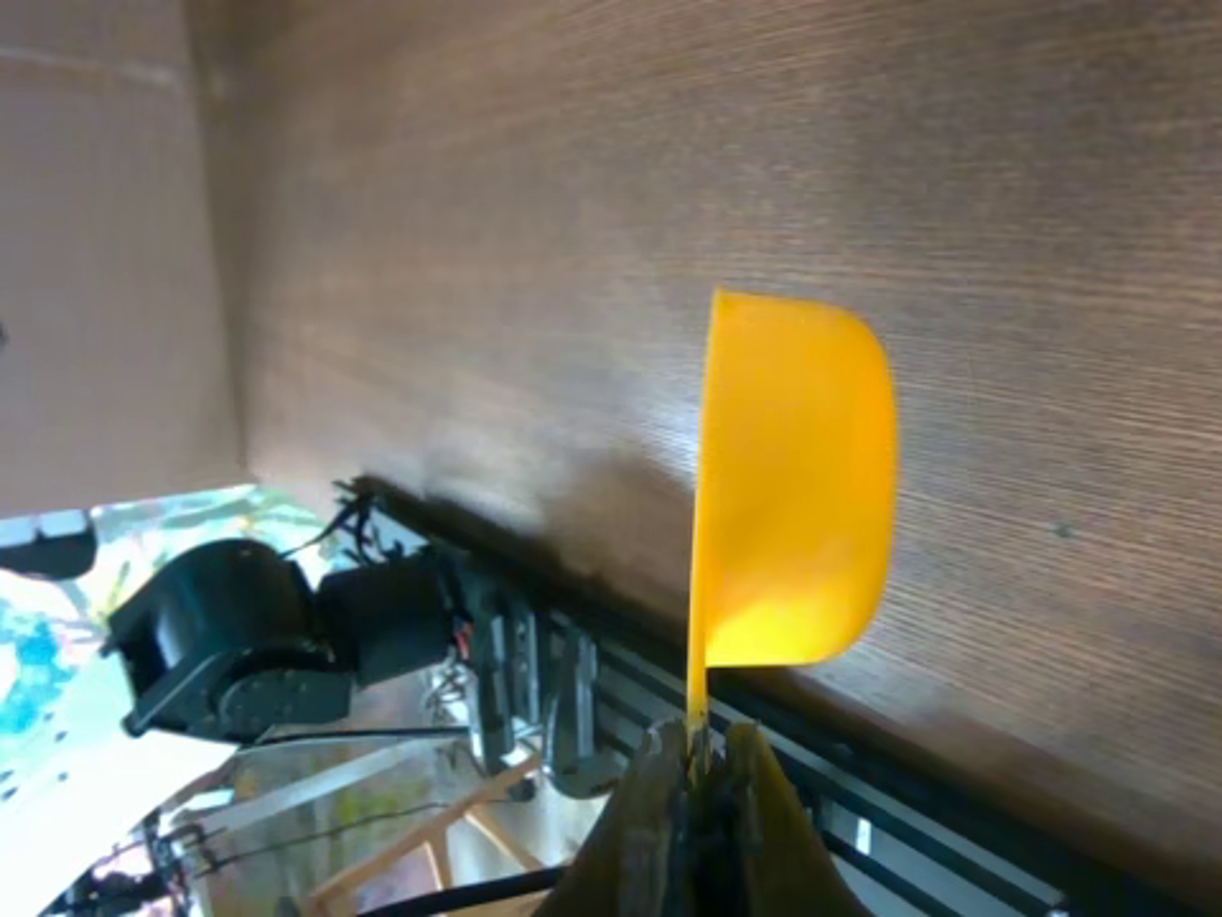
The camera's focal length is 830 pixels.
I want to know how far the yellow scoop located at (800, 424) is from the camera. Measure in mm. 115
